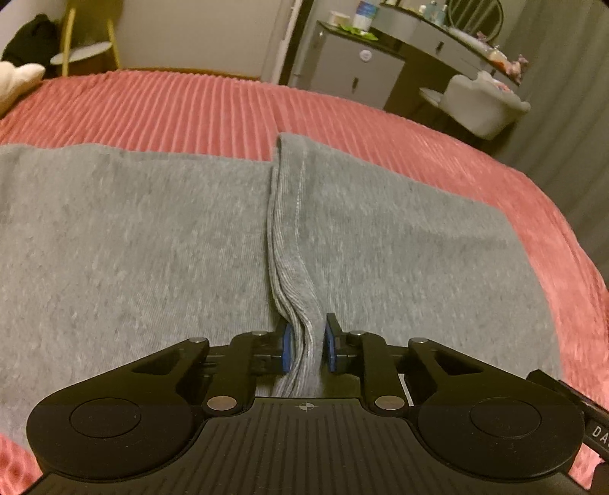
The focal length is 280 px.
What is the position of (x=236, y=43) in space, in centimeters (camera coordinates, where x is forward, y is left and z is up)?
(135.1, 42.2, 124.1)

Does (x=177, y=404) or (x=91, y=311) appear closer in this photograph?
(x=177, y=404)

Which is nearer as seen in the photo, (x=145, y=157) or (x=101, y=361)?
(x=101, y=361)

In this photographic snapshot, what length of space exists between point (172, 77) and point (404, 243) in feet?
1.325

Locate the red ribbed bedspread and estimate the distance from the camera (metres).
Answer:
(190, 106), 0.298 metres

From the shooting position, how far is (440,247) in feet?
0.740

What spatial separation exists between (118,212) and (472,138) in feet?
5.902

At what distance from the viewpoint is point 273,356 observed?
0.099m

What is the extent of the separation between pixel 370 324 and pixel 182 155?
21.0cm

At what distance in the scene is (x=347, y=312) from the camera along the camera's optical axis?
0.586 feet

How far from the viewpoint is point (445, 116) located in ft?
4.547

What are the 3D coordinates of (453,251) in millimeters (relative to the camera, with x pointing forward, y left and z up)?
(229, -128, -1)

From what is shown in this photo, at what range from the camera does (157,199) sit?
0.197 meters

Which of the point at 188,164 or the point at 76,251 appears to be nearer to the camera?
the point at 76,251

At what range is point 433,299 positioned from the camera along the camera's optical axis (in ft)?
0.673

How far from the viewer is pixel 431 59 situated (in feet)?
3.827

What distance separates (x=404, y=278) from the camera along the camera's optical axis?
205 mm
